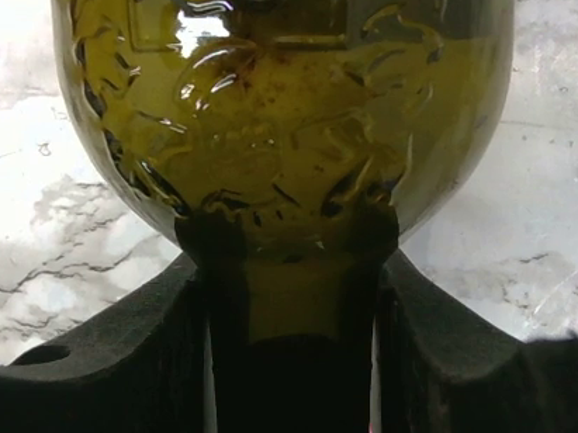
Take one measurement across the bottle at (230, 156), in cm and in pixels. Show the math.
Real size ~ 6.6 cm
Edge pixels: (92, 156), (478, 156)
Size in the image = 478 - 92 = 386 px
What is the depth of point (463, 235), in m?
0.186
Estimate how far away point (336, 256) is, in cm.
10.1
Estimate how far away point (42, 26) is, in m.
0.205
